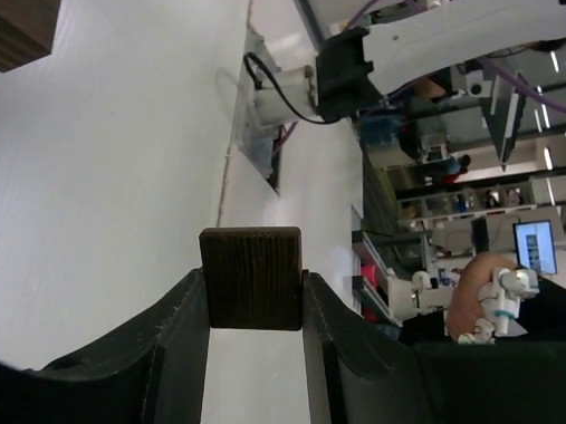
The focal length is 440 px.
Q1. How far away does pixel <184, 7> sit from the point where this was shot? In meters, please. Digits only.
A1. 0.461

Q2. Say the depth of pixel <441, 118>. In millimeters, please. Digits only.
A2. 5074

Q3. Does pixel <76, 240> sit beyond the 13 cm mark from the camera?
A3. Yes

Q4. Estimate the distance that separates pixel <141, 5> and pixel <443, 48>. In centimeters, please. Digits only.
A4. 29.7

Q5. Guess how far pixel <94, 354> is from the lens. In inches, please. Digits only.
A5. 3.1

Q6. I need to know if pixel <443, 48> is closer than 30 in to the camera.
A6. Yes

